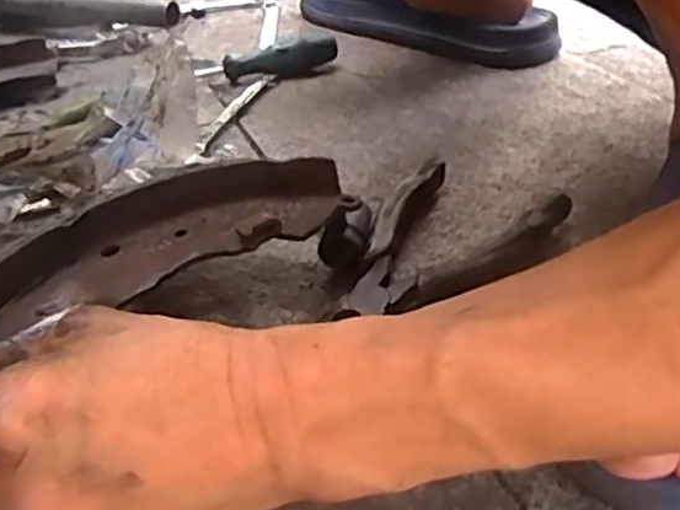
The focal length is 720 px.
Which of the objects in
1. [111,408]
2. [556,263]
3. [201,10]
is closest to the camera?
[111,408]

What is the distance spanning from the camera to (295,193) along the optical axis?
0.355 metres

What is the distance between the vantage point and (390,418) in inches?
8.67

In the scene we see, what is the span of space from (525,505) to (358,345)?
9.3 cm

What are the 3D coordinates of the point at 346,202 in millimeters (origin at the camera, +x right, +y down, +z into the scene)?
(3, -26, 352)

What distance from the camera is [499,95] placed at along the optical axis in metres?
0.559

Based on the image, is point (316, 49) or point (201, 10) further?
point (201, 10)

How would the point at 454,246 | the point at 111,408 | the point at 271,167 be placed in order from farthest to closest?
the point at 454,246 → the point at 271,167 → the point at 111,408

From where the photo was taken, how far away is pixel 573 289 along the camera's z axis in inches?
8.65

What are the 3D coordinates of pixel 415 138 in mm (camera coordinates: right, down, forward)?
(53, -83, 506)

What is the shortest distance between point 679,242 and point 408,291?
15.0cm

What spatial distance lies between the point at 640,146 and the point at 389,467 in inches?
13.47

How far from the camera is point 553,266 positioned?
23.4cm

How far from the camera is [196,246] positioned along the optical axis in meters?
0.327

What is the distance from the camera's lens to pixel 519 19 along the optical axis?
618 millimetres

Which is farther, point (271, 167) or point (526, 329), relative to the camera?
point (271, 167)

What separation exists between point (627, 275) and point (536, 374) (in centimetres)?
4.2

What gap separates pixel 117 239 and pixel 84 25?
44.9 cm

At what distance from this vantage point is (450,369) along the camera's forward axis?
0.212 m

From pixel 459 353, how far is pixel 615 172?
28.5cm

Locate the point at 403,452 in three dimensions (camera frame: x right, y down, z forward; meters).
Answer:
(0.020, 0.061, 0.222)

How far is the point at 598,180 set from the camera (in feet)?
1.454

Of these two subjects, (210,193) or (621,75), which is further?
(621,75)
